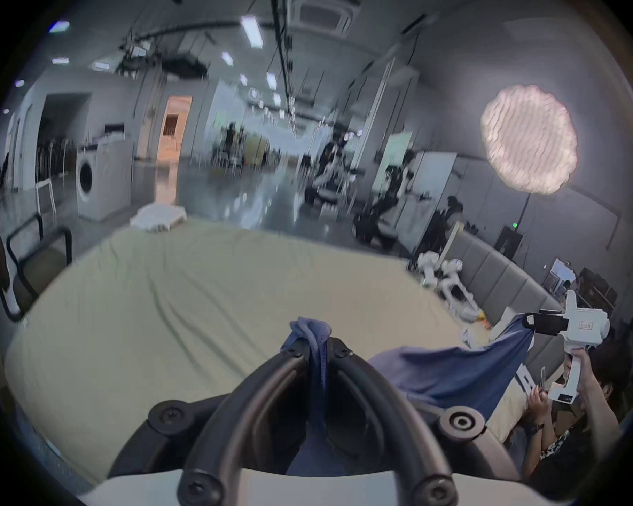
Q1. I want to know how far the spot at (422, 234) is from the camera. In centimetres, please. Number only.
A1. 281

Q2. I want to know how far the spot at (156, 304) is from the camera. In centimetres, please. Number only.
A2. 41

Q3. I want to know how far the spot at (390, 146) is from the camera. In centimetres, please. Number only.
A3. 396

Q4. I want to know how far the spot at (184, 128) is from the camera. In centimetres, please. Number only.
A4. 472

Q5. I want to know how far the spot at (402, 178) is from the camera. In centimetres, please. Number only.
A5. 249

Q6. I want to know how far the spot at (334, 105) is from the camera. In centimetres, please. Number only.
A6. 620

